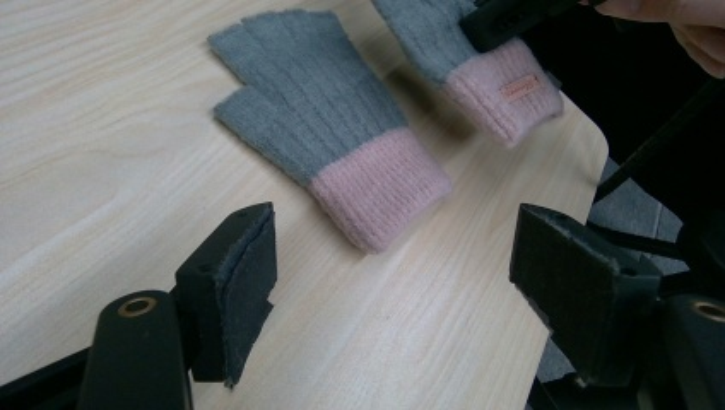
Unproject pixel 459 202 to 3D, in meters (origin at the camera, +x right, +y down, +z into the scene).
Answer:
(0.064, -0.002, 0.246)

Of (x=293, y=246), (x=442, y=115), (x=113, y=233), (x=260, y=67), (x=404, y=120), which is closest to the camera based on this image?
(x=113, y=233)

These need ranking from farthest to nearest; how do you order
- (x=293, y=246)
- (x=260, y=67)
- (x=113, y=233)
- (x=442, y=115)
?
(x=442, y=115), (x=260, y=67), (x=293, y=246), (x=113, y=233)

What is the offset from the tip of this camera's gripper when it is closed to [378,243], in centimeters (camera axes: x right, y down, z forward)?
(-0.1, 1.2, 7.4)

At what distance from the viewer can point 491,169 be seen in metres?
0.27

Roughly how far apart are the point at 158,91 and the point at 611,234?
55.95 inches

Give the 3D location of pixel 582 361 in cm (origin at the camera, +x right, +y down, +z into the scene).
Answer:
(4.5, 3.2, 7.5)

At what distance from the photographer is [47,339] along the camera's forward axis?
13.7cm

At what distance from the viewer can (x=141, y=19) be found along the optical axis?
0.670ft

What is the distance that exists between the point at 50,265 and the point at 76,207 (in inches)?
1.01

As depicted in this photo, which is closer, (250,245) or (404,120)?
(250,245)

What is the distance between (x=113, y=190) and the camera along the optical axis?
0.542 ft

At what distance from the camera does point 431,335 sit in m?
0.20

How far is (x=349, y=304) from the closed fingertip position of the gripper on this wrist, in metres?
0.09

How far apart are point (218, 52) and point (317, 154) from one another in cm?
8.4

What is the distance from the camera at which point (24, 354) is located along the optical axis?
0.436 feet

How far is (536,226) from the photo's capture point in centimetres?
9.2

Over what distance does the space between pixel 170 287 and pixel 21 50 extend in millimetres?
133

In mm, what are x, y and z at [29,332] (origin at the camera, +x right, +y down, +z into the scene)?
(-122, 47, 136)

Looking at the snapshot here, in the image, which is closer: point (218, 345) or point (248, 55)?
point (218, 345)

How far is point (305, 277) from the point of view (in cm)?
18.4

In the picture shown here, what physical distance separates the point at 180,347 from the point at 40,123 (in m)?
0.17

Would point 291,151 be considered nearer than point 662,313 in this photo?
No

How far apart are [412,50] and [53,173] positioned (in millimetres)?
183

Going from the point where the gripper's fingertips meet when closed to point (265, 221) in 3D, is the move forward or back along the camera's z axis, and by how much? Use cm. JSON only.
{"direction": "back", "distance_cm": 1.9}

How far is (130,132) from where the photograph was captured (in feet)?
0.58

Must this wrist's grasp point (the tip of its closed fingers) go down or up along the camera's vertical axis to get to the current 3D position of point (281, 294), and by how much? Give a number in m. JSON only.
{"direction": "down", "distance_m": 0.035}
